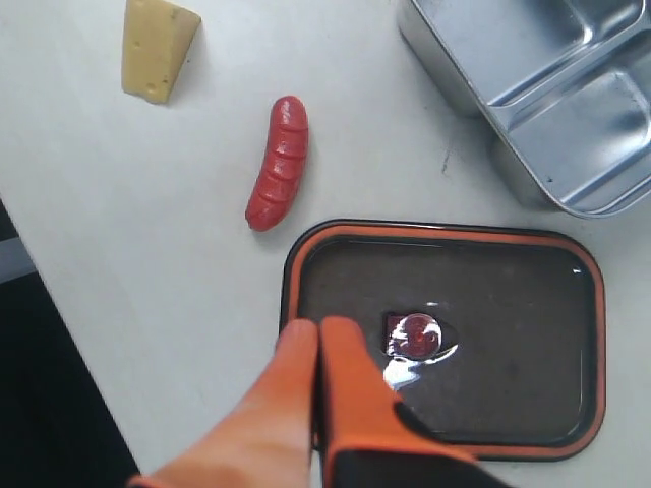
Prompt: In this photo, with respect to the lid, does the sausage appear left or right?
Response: Left.

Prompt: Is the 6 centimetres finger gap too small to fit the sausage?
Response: No.

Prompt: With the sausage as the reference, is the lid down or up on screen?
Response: Down.

